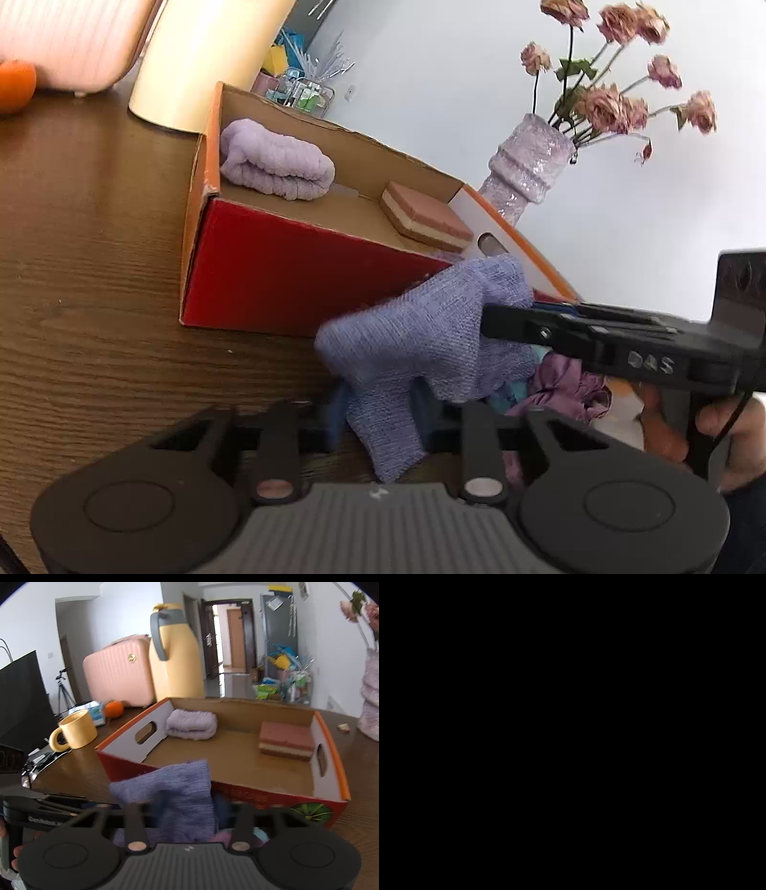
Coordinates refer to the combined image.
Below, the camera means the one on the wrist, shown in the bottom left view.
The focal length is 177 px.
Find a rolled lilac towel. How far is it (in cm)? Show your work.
Position in the image: (192, 724)
Edge pixels: (166, 723), (216, 727)
Span in pixels = √((216 - 166)² + (727 - 723)²) = 50 px
True span ≈ 10.2 cm
Depth = focal length · true span / span in pixels = 177 · 10.2 / 50 = 36.1 cm
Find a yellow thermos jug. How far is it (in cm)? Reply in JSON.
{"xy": [175, 653], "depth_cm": 37.3}
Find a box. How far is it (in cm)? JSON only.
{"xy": [237, 762], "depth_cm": 28.5}
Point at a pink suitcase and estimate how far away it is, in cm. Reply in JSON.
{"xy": [118, 672], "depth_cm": 49.8}
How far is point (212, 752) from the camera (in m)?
0.318
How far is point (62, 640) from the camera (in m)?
2.819
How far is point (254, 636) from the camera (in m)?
3.447
